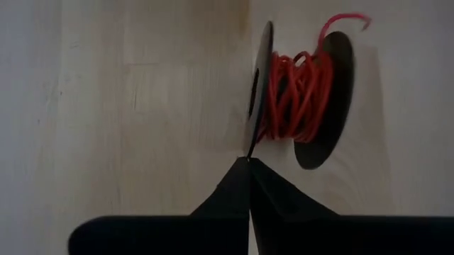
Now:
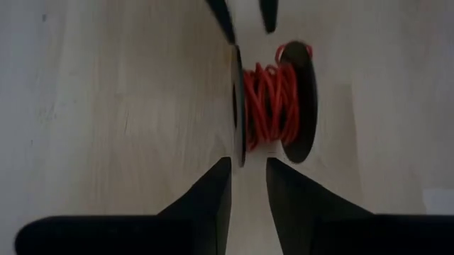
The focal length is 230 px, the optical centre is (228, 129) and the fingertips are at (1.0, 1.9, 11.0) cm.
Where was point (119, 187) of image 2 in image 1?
[132, 166]
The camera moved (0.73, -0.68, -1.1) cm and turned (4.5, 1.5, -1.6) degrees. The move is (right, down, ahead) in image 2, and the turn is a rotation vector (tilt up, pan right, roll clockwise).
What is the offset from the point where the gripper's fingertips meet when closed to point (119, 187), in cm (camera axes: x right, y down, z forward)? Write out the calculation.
In image 1: (132, 166)
Lens distortion: small
With the camera's turn undone = (132, 166) rotated by (-4.5, -1.5, 1.6) degrees = (122, 182)
Disparity in y = 182 - 187 = -5 px, too small to triangulate
Depth ≈ 15.1 cm
Right of the camera = (x - centre x) × depth / focal length = (119 - 228) × 15.1 / 230 = -7.2 cm
Down from the camera = (y - centre y) × depth / focal length = (187 - 129) × 15.1 / 230 = 3.8 cm
From the fingertips = (right, down, depth) - fingertips = (-7.2, 3.8, 15.1) - (1.0, 1.9, 11.0) = (-8.2, 1.9, 4.1) cm
Between the fingers? no
